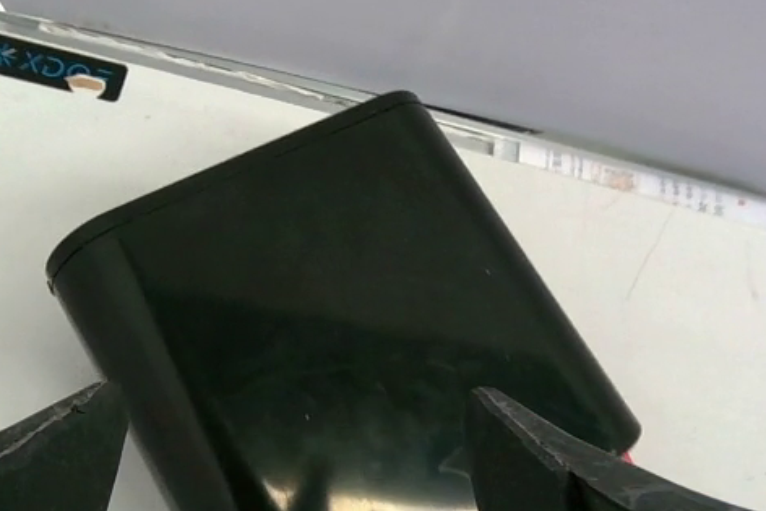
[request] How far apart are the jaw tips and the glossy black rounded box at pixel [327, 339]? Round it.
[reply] 10 cm
